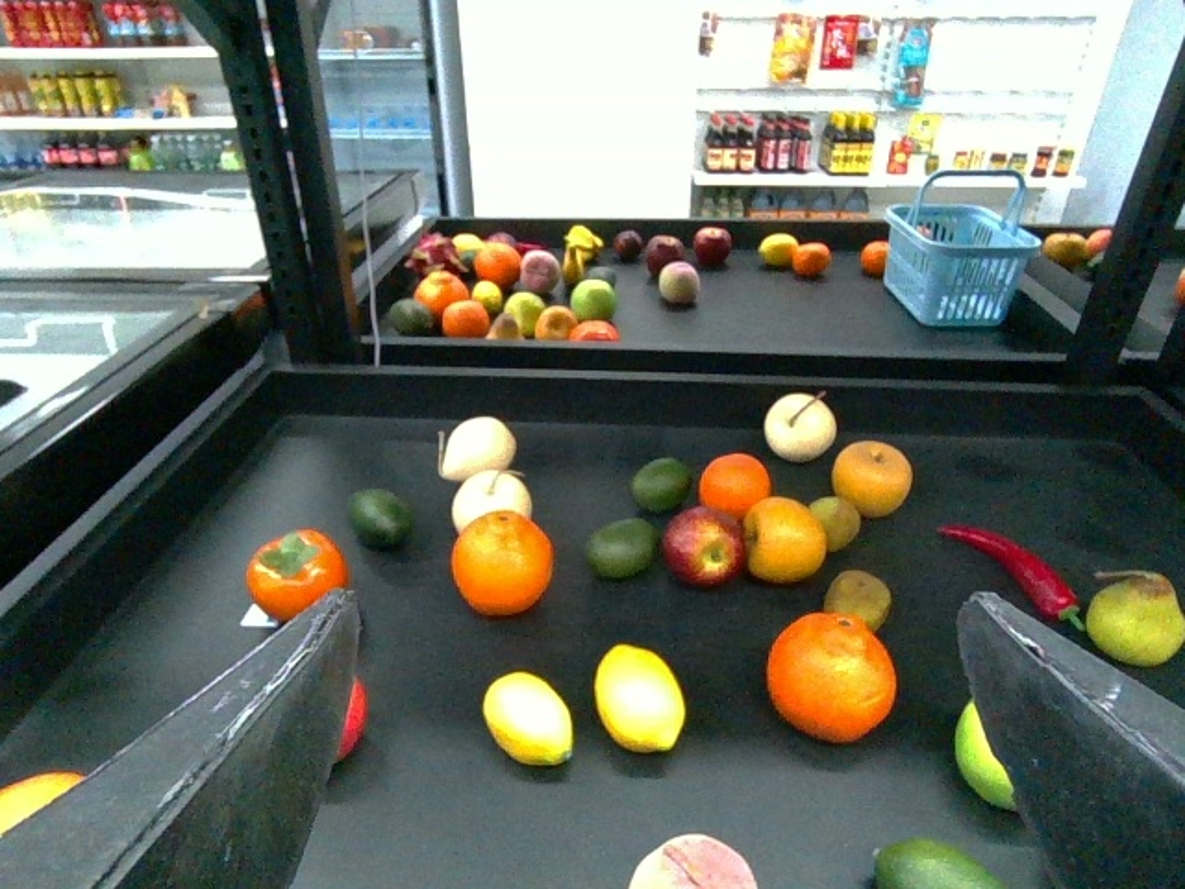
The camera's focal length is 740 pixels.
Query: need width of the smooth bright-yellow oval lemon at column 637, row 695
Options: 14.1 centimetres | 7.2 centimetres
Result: 7.2 centimetres
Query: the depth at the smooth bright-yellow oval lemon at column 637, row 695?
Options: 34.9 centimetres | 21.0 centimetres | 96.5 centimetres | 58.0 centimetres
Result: 58.0 centimetres
